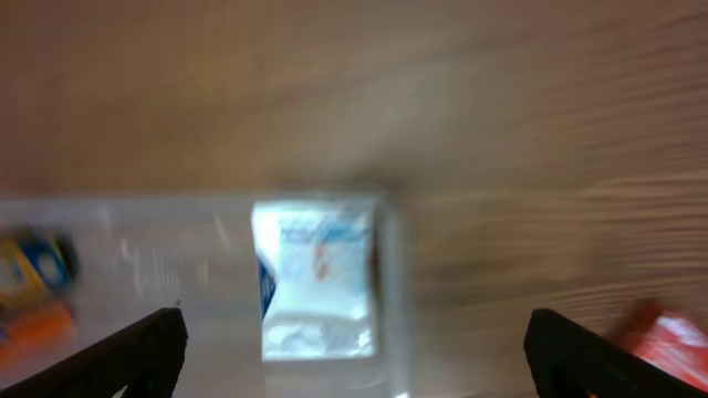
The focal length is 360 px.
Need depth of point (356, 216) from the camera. I'd estimate 8.7 in.
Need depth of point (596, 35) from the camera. I'd estimate 10.4 in.
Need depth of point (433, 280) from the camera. I'd estimate 11.3 in.
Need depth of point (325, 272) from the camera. I'd estimate 8.8 in.
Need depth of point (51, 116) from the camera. I'd estimate 11.8 in.
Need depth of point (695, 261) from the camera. I'd estimate 10.7 in.
